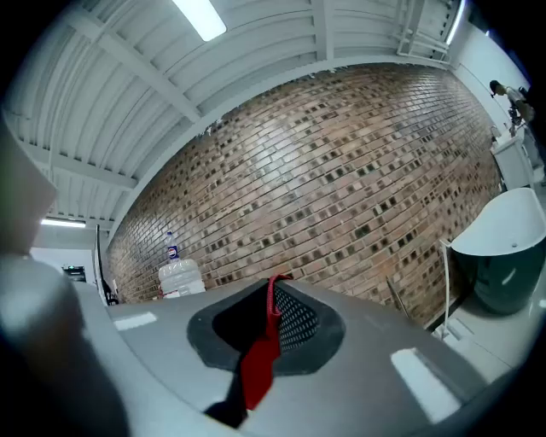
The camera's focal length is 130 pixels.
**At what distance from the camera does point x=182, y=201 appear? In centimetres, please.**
100.7 centimetres

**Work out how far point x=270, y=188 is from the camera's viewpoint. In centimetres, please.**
80.7 centimetres

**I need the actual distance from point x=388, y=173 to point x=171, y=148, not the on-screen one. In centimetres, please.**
206.6 centimetres

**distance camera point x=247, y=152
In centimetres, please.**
88.6 centimetres

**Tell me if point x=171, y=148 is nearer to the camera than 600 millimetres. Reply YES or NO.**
NO

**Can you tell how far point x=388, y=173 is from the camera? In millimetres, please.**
622 millimetres

